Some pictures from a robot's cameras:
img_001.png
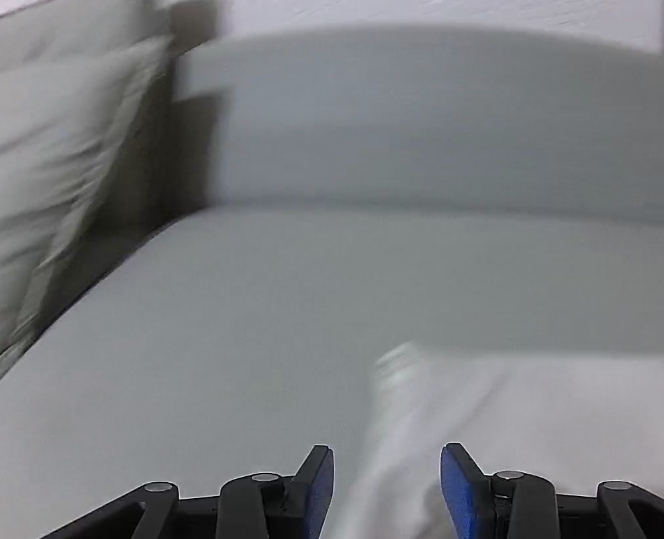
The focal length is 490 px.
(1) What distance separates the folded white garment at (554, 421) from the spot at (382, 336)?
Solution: approximately 15.0 cm
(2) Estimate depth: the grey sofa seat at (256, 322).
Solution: approximately 41.3 cm
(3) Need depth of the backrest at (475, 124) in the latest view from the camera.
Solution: approximately 58.2 cm
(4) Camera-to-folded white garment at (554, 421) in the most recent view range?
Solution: approximately 26.7 cm
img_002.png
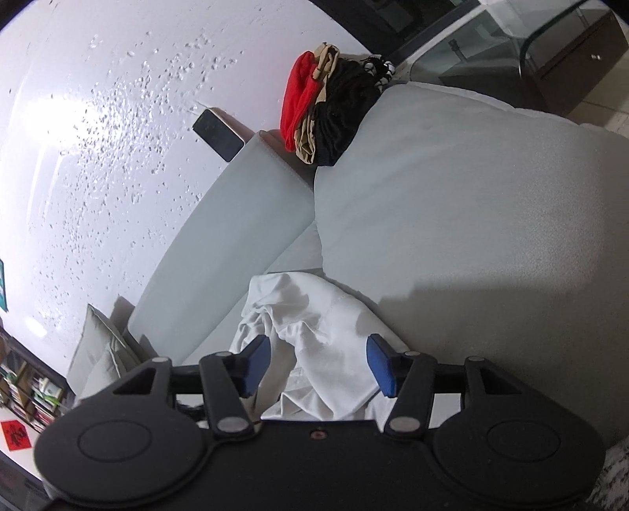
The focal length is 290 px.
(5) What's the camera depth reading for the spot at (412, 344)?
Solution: approximately 14.4 cm
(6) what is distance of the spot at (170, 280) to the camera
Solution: approximately 76.5 cm
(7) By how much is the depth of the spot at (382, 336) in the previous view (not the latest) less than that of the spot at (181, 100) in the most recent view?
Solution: 23.1 cm
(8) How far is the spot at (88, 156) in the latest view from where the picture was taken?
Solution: approximately 64.7 cm
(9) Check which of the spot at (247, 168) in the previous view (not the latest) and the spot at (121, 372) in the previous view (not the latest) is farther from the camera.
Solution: the spot at (247, 168) in the previous view (not the latest)
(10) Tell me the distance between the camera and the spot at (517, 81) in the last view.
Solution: approximately 27.5 cm
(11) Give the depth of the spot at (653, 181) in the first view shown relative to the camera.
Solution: approximately 52.3 cm
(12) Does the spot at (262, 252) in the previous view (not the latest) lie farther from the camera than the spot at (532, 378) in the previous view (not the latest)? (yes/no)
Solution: yes
